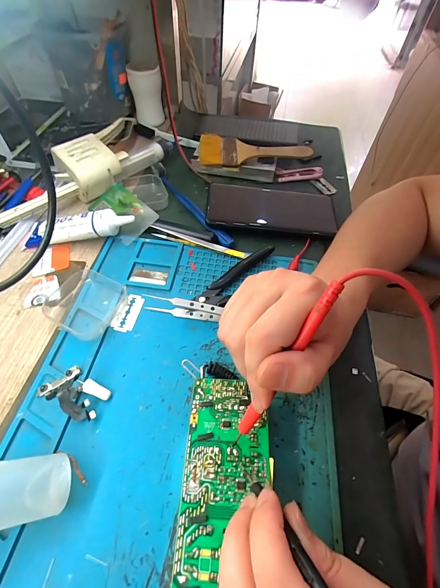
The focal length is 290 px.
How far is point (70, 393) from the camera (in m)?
0.232
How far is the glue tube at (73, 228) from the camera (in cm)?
33.0
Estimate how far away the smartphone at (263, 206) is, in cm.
36.8
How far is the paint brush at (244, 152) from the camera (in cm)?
42.0
